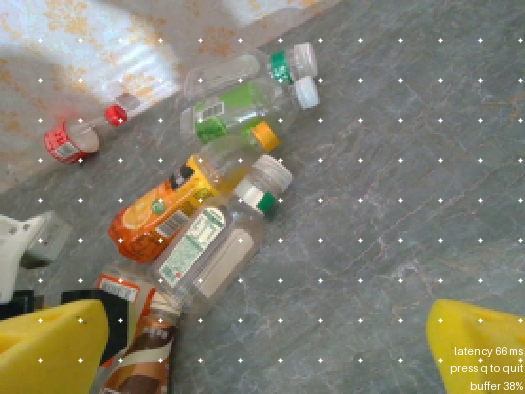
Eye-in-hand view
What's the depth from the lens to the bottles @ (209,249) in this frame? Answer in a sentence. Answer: The bottles @ (209,249) sit 27.9 cm from the camera.
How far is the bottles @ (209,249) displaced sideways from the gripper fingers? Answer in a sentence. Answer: The TCP must translate sideways to align with the bottles @ (209,249), by 4.9 cm to the left.
